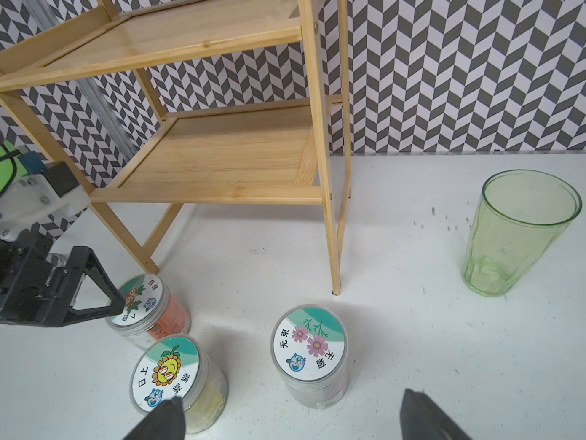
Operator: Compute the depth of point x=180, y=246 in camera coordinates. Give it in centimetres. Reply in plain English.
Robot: In camera coordinates, point x=180, y=246 has a depth of 51.8 cm.
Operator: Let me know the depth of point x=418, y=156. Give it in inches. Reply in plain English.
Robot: Point x=418, y=156 is at a depth of 23.7 in.
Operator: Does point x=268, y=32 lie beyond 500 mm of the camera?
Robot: No.
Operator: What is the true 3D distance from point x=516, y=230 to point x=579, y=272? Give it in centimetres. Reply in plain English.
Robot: The Euclidean distance from point x=516, y=230 to point x=579, y=272 measures 19.4 cm.
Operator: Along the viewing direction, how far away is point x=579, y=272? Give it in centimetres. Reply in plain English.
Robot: Along the camera's viewing axis, point x=579, y=272 is 38.9 cm out.
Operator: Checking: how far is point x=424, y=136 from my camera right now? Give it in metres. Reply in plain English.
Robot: From where the picture was taken, point x=424, y=136 is about 0.619 m away.
